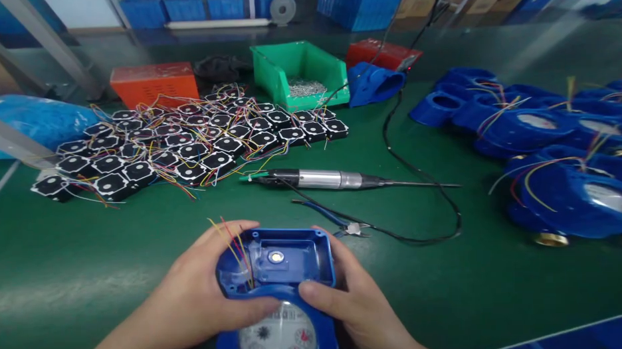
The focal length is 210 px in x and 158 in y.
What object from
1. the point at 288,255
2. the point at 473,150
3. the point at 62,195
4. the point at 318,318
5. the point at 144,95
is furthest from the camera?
the point at 473,150

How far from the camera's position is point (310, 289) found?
16.3 centimetres

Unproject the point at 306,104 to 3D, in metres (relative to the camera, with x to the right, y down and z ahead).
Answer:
(-0.012, -0.205, 0.464)

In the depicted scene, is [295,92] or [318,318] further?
[295,92]

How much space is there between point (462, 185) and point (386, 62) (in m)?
0.432

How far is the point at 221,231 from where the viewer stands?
6.80 inches

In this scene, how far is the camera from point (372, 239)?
31.7 centimetres

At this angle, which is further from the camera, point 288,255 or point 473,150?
point 473,150

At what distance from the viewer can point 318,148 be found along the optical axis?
42.9cm

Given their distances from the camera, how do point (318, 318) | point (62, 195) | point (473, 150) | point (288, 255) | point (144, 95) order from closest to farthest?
point (318, 318), point (288, 255), point (62, 195), point (144, 95), point (473, 150)

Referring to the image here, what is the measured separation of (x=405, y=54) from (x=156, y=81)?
1.929ft

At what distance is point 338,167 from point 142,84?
0.450 meters

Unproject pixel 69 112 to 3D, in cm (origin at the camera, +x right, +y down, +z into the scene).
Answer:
(-46.0, -15.9, 31.7)

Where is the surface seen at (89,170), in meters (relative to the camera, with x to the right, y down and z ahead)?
(-0.360, -0.007, 0.279)

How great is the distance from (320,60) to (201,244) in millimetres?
575

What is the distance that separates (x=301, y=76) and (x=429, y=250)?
0.619 m

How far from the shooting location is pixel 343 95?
497 mm

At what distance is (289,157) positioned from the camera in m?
0.410

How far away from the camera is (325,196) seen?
14.08 inches

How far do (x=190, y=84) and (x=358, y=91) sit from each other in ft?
1.231

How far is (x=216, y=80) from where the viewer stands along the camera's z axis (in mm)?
565

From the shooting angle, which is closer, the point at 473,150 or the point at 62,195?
the point at 62,195

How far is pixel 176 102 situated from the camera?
0.424 meters
